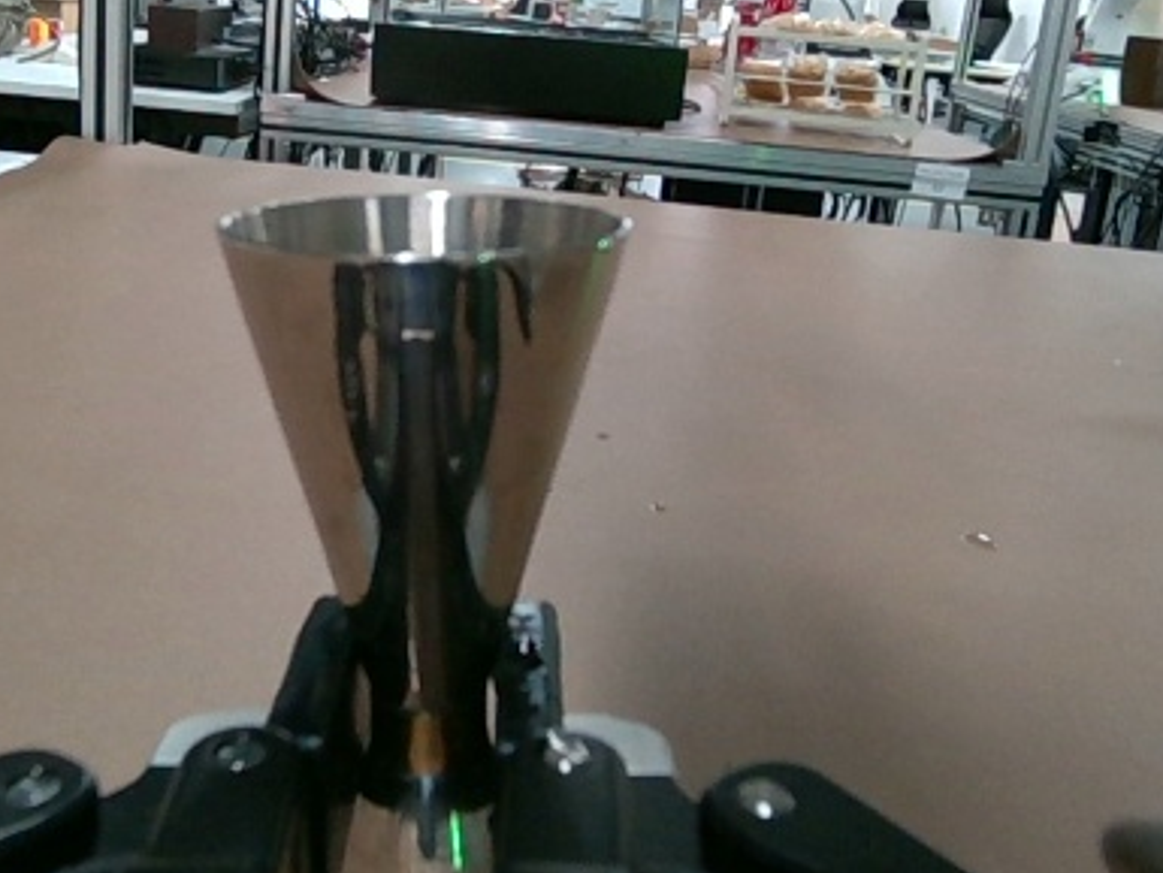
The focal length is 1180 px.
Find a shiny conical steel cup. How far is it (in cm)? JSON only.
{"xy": [424, 327], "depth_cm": 11.3}
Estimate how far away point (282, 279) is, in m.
0.12
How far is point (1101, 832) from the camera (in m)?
0.31
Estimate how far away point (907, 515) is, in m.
0.50
